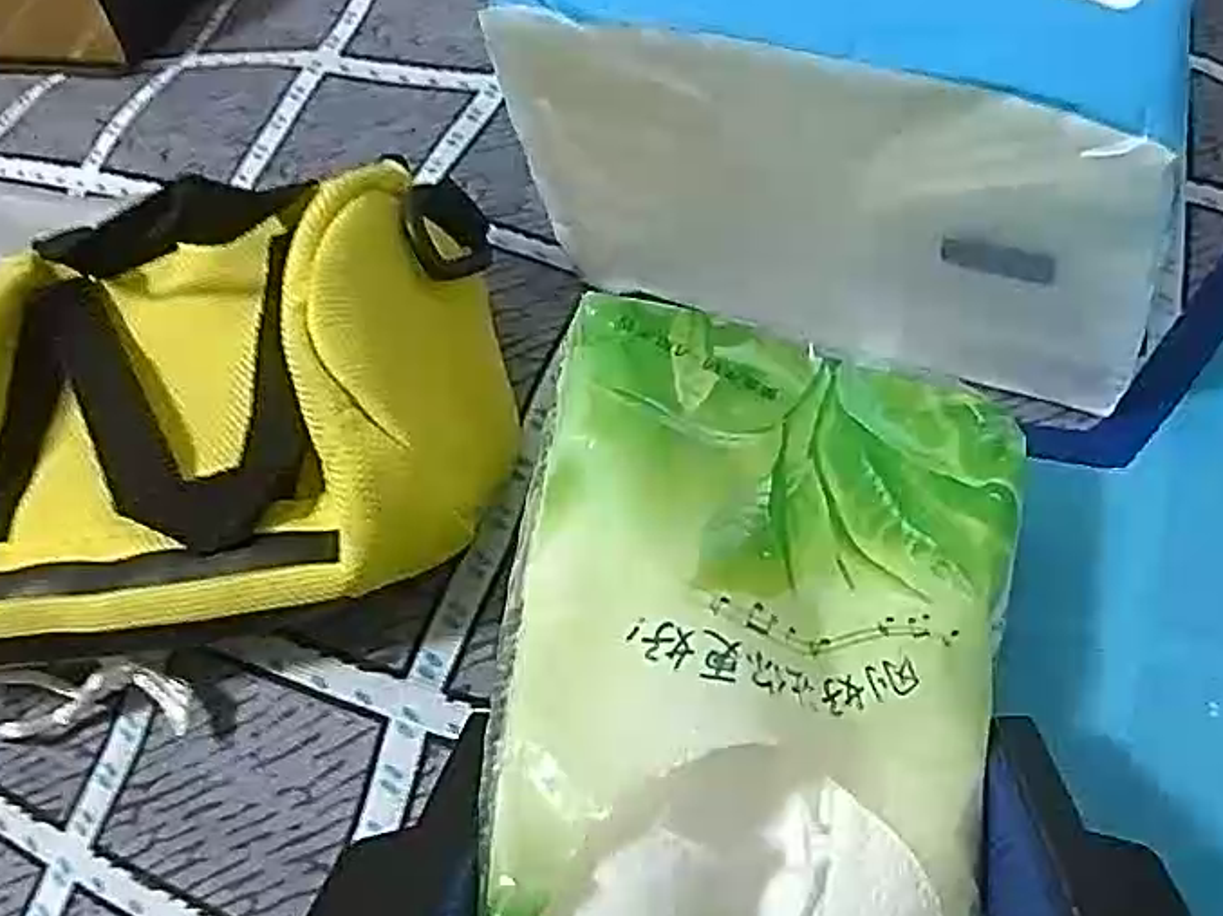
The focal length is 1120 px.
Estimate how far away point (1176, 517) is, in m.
0.14
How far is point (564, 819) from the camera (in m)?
0.09
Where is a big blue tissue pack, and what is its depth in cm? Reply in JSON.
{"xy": [842, 65], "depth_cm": 12.0}
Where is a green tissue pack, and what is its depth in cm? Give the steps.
Position in the image: (763, 555)
Edges: (508, 675), (988, 701)
Span in pixels = sqrt((988 - 508)**2 + (701 - 675)**2) = 481 px
True span ~ 4.6 cm
Distance = focal length * true span / span in pixels = 1120 * 4.6 / 481 = 10.7 cm
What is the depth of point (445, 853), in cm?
8.8
